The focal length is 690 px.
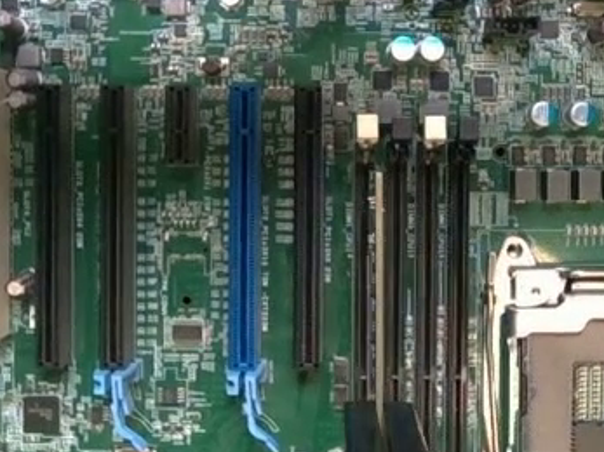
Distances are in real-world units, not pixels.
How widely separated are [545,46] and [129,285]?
15.8 centimetres

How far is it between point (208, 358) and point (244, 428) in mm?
26

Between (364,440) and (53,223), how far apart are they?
0.136 m

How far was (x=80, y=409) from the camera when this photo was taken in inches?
9.14

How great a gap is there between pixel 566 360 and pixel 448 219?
0.061 metres

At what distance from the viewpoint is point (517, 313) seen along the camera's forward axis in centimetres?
22.3

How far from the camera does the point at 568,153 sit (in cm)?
22.2

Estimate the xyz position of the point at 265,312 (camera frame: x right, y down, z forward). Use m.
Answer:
(-0.012, 0.028, 0.228)

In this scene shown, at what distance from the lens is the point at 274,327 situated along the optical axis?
229 mm

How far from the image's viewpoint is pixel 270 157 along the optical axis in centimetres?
22.4

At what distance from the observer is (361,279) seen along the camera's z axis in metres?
0.226

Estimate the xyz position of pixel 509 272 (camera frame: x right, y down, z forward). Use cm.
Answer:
(6.8, 1.5, 22.3)

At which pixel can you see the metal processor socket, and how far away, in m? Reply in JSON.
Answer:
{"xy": [601, 358], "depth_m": 0.225}

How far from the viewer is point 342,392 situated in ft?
0.755

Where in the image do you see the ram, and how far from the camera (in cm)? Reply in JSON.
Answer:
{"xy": [378, 261], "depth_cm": 22.1}

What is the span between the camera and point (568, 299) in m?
0.222
